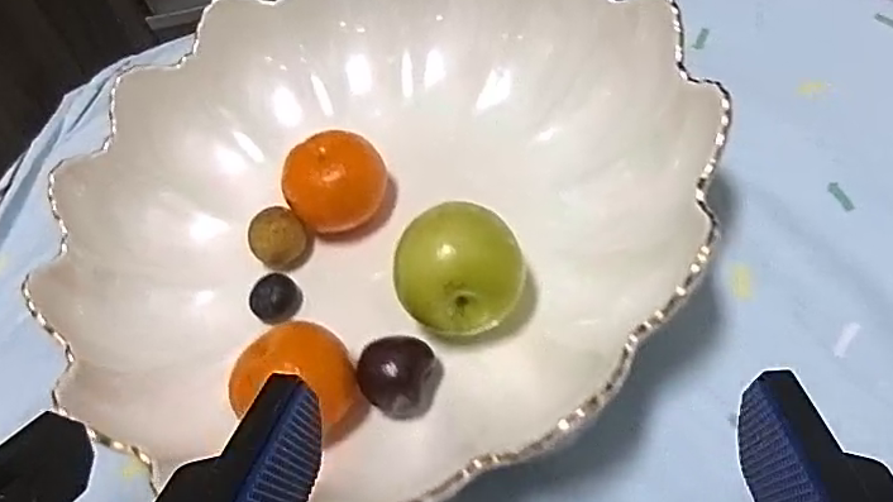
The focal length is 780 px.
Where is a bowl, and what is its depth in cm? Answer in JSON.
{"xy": [514, 87], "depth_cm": 36.2}
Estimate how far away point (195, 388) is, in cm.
28.9
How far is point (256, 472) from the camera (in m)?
0.090
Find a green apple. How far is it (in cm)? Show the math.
Pixel: (457, 269)
Edges: (411, 222), (507, 317)
Span in the image = √((507 − 411)² + (317 − 222)²) = 135 px
Physical span ≈ 4.8 cm
Distance from the camera = focal length × physical span / span in the image = 780 × 4.8 / 135 = 27.7 cm
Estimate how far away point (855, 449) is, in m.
0.241
